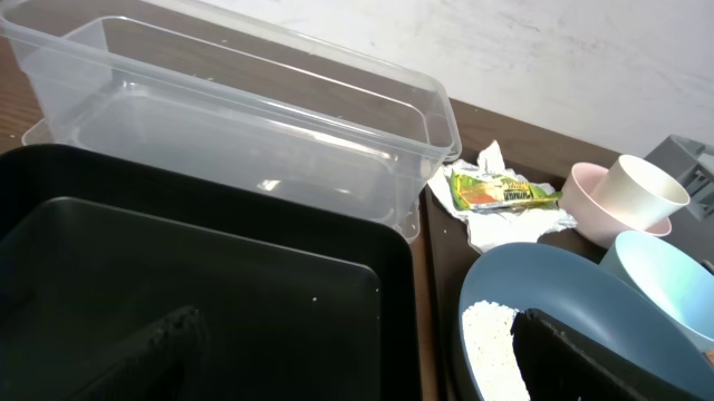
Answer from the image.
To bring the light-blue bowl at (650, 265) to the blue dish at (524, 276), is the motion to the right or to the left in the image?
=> Left
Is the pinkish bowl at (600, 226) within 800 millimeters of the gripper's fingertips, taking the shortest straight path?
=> Yes
